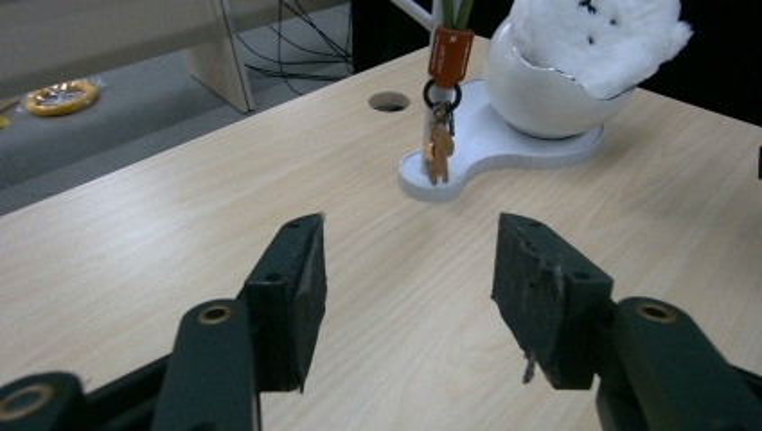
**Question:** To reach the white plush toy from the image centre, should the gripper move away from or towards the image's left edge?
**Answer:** Away from.

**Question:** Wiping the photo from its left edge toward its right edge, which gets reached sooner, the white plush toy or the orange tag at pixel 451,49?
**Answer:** The orange tag.

